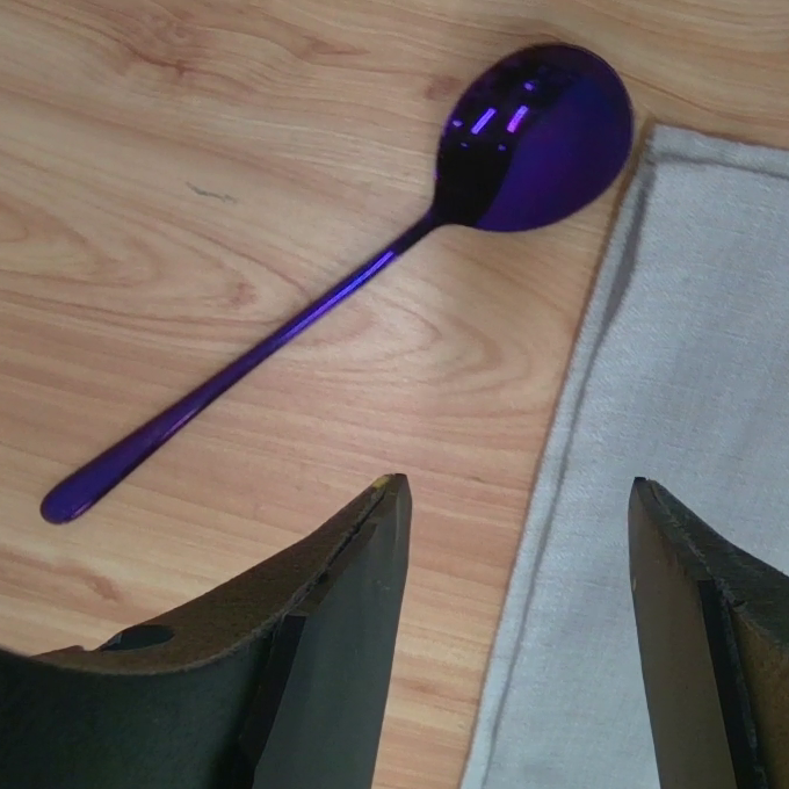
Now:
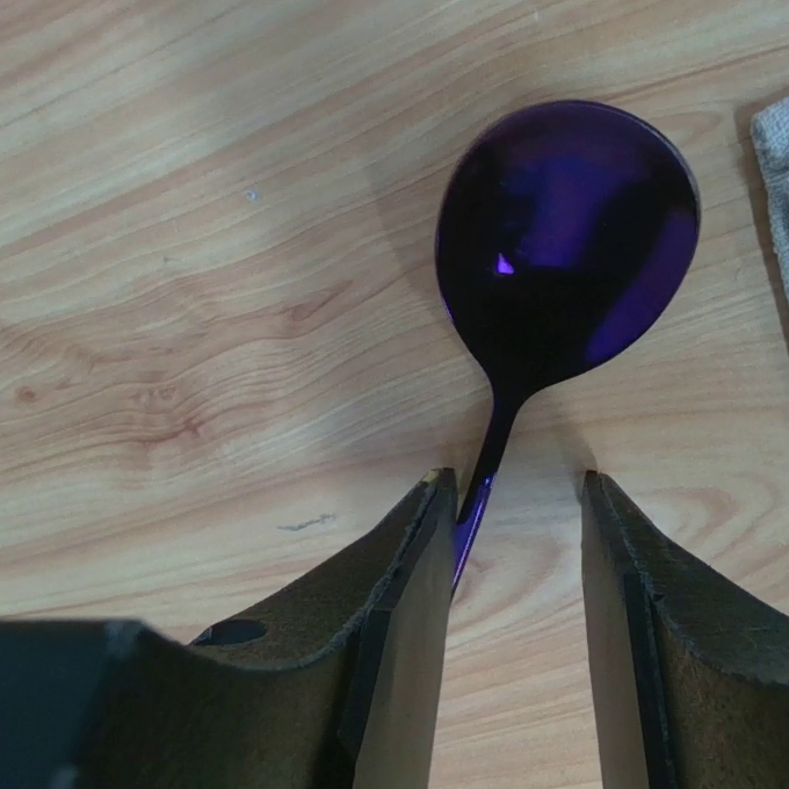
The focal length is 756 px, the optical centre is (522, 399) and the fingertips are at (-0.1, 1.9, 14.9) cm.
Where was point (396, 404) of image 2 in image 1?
[337, 151]
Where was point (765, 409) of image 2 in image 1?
[557, 308]
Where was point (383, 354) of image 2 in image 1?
[354, 113]
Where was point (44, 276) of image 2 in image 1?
out of view
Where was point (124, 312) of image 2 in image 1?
out of view
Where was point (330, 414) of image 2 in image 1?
[287, 127]
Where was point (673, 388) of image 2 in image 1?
[513, 258]
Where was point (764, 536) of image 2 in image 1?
[504, 395]
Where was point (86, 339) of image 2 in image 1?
out of view
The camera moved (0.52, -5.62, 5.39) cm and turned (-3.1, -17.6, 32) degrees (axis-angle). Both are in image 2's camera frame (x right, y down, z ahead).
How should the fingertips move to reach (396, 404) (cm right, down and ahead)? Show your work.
Match in image 1: (337, 151)
Lens distortion: small
Corrected for the turn = (337, 151) rotated by (3.1, 17.6, -32) degrees = (450, 191)
Disparity in y = 191 − 404 = -213 px
Pixels from centre = 191 − 399 = -208 px
Depth = (focal length × move down − pixels from centre × move ahead) / disparity = (756 × (-5.62) − (-208) × 5.39) / (-213) = (-4248.72 − (-1121.12)) / (-213) = -3127.6 / (-213) = 14.7 cm
Right of the camera = (x − centre x) × depth / focal length = (396 − 522) × 14.7 / 756 = -2.4 cm
Down from the camera = (y − centre y) × depth / focal length = (404 − 399) × 14.7 / 756 = 0.1 cm
Offset = (right, down, depth) − fingertips = (-2.4, 0.1, 14.7) − (-0.1, 1.9, 14.9) = (-2.3, -1.8, -0.2) cm
Would closing now pinch that exact spot? maybe
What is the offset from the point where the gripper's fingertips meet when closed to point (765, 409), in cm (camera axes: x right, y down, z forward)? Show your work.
Match in image 1: (557, 308)
Lens distortion: small
Corrected for the turn = (557, 308) rotated by (3.1, 17.6, -32) degrees = (719, 191)
Disparity in y = 191 − 409 = -218 px
Pixels from centre = 191 − 399 = -208 px
Depth = (focal length × move down − pixels from centre × move ahead) / disparity = (756 × (-5.62) − (-208) × 5.39) / (-218) = (-4248.72 − (-1121.12)) / (-218) = -3127.6 / (-218) = 14.3 cm
Right of the camera = (x − centre x) × depth / focal length = (765 − 522) × 14.3 / 756 = 4.6 cm
Down from the camera = (y − centre y) × depth / focal length = (409 − 399) × 14.3 / 756 = 0.2 cm
Offset = (right, down, depth) − fingertips = (4.6, 0.2, 14.3) − (-0.1, 1.9, 14.9) = (4.7, -1.7, -0.6) cm
Would closing now pinch that exact spot? maybe
